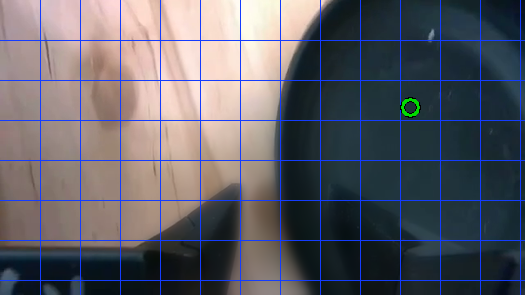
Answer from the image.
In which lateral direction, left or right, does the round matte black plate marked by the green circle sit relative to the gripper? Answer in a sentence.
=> To grasp the round matte black plate marked by the green circle, the jaws have to slide right.
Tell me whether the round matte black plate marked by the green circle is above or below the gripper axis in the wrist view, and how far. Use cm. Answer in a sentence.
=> Measured in the wrist cam image, the round matte black plate marked by the green circle's vertical distance from the end effector's aim line is 2.9 cm up.
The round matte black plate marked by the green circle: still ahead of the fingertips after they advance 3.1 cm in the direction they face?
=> yes
